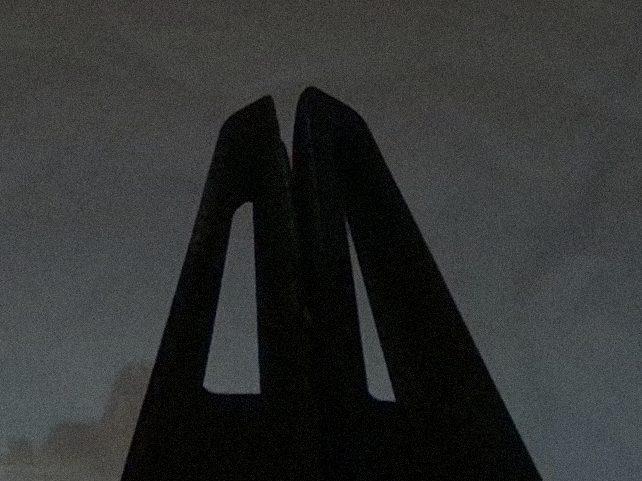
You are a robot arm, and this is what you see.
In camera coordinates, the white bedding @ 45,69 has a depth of 0.658m.
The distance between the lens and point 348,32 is 0.715m.
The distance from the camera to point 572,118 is 0.654m.
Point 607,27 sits 0.730m from the camera.
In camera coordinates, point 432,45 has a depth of 0.709m.
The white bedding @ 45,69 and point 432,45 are 0.305m apart.
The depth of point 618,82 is 0.686m.
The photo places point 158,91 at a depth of 0.651m.
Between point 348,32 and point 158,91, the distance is 0.168m.
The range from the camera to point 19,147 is 0.601m.
